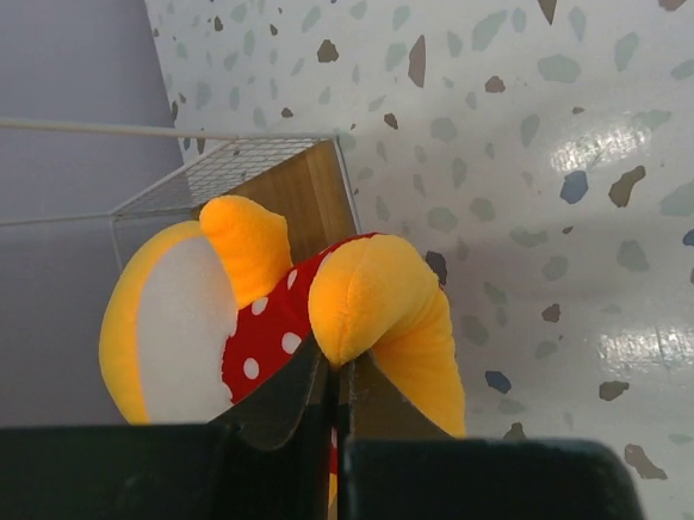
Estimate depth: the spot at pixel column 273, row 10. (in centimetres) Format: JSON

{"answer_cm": 33}

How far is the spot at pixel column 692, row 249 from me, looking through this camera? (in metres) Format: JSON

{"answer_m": 0.19}

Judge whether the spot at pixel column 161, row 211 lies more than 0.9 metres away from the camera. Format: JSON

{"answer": false}

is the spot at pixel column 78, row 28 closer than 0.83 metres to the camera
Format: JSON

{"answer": true}

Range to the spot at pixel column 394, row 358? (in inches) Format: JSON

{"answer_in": 6}

